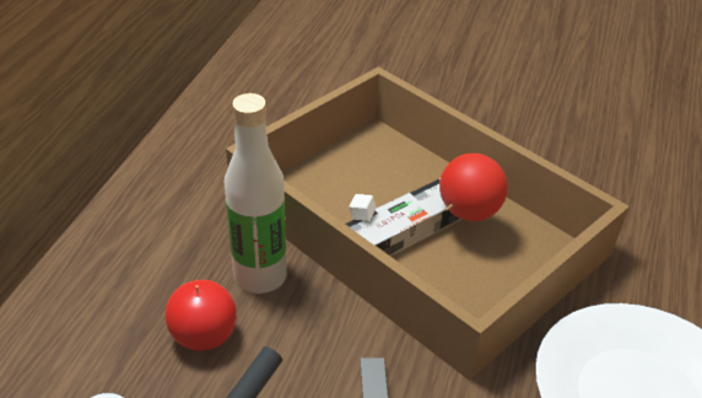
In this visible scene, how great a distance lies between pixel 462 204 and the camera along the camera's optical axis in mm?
892

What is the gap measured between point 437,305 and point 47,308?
41.7cm

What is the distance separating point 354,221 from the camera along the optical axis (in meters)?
0.920

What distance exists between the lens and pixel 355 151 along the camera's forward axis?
3.510 feet

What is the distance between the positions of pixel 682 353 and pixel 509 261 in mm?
204

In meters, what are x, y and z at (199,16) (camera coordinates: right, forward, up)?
(-0.278, 1.489, 0.334)

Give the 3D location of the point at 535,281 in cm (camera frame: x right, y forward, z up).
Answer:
(18.3, 80.7, -8.2)

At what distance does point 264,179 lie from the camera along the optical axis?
787 millimetres

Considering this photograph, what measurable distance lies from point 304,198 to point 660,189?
0.466 m

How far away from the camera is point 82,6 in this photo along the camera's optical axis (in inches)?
44.45

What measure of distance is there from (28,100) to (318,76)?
0.408 m

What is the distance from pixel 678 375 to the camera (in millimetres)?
815

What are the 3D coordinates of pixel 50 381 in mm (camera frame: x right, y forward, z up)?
(-298, 785, -181)

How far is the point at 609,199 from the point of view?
90.4cm

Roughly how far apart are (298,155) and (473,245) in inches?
10.03

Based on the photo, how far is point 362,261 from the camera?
0.846m

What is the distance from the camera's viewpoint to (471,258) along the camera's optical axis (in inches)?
36.59
